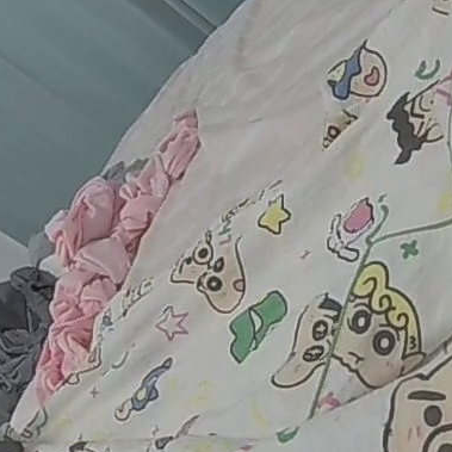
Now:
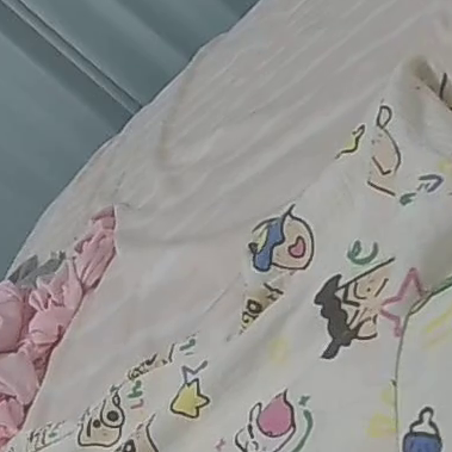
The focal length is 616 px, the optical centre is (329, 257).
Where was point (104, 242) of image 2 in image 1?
[188, 139]
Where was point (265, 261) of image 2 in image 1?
[343, 91]
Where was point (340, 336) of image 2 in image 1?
[410, 144]
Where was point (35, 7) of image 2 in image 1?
out of view
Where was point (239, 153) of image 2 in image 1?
[315, 42]
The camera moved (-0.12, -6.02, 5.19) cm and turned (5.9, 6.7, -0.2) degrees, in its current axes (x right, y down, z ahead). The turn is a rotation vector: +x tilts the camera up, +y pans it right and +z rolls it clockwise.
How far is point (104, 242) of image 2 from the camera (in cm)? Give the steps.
Match in image 1: (188, 139)
Lens distortion: too large to triangulate
Depth ≈ 75.6 cm
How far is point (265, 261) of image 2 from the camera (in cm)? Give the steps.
Match in image 1: (343, 91)
Lens distortion: small
With the camera's turn undone = (343, 91) rotated by (-5.9, -6.7, 0.2) degrees = (272, 157)
Shift in y = 157 − 261 = -104 px
Pixels from centre = 157 − 257 = -100 px
Depth = (focal length × move down − pixels from centre × move ahead) / shift = (616 × (-6.02) − (-100) × 5.19) / (-104) = (-3708.32 − (-519)) / (-104) = -3189.32 / (-104) = 30.7 cm
